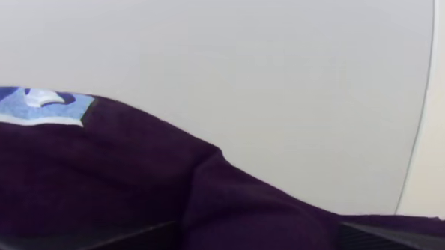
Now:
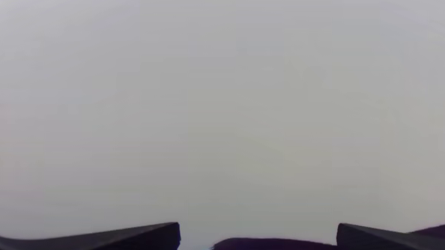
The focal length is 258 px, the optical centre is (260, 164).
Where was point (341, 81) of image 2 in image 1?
[226, 46]
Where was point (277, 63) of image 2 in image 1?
[169, 31]
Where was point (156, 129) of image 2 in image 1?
[75, 83]
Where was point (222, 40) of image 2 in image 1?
[128, 13]
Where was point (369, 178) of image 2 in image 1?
[249, 132]
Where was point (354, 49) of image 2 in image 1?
[243, 18]
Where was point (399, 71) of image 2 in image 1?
[291, 38]
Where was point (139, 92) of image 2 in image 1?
[66, 55]
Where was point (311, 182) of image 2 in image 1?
[191, 130]
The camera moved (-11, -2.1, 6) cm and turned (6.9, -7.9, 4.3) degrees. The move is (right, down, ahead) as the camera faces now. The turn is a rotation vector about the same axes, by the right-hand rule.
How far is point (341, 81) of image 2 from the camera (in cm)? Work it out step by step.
In image 1: (226, 46)
Lens distortion: too large to triangulate
Depth ≈ 29.0 cm
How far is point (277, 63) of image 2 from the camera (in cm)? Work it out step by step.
In image 1: (169, 31)
Lens distortion: too large to triangulate
Depth ≈ 27.3 cm
